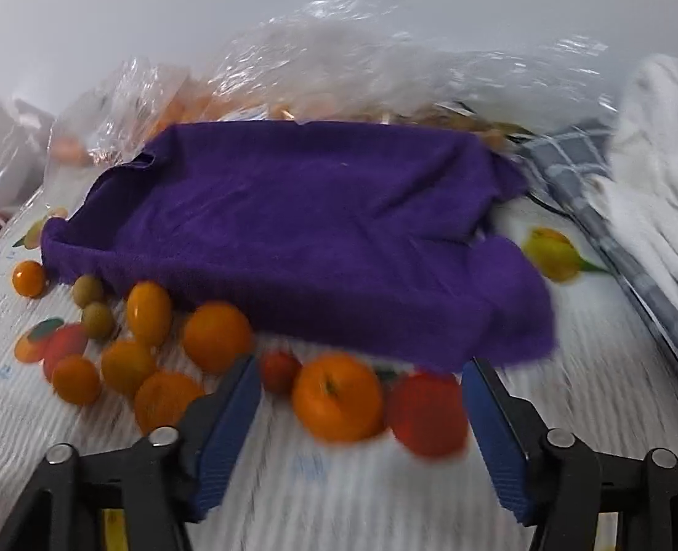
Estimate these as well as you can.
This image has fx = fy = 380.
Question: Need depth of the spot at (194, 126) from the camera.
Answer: approx. 0.371 m

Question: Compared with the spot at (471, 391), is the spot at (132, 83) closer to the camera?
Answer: no

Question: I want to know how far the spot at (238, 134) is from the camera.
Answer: approx. 0.362 m

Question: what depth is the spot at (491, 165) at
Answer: approx. 0.286 m

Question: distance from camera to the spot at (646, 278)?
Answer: approx. 0.192 m

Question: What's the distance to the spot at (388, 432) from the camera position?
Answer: approx. 0.176 m

